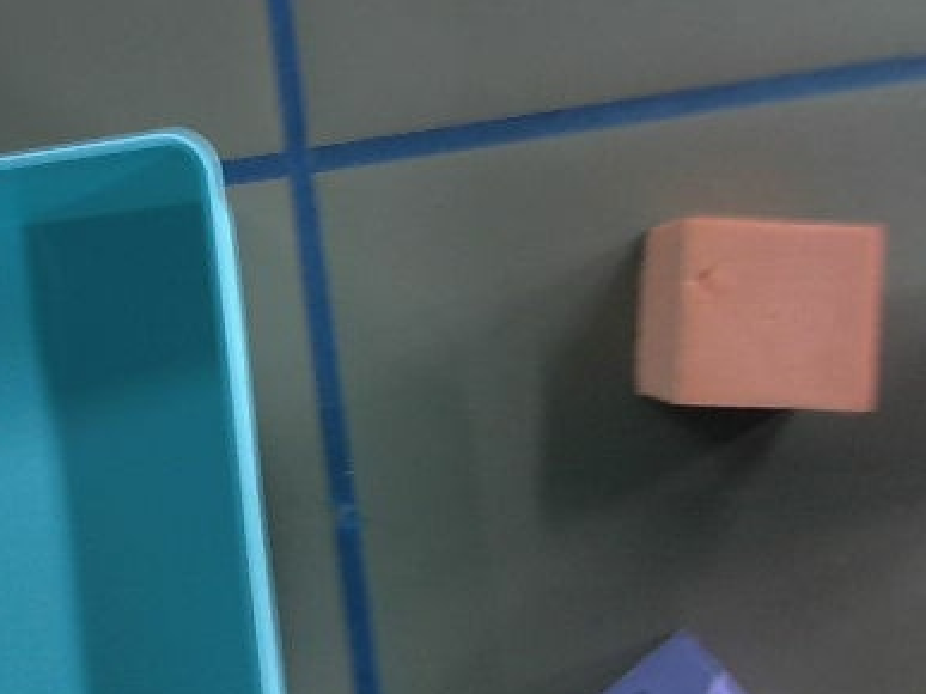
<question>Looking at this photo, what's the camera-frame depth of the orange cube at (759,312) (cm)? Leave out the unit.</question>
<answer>36.4</answer>
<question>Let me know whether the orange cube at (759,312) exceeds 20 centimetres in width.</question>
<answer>nope</answer>
